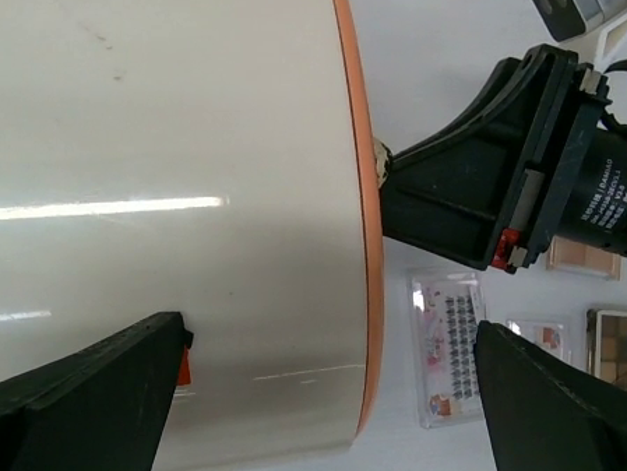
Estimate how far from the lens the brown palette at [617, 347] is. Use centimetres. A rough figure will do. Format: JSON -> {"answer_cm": 45}
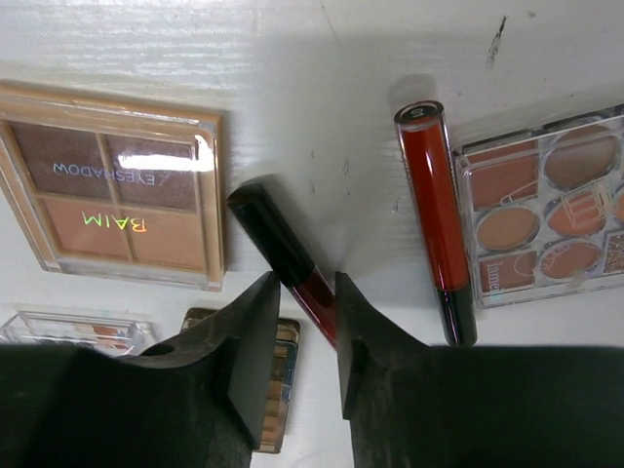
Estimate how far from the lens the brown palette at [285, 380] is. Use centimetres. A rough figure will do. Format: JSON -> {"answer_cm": 19}
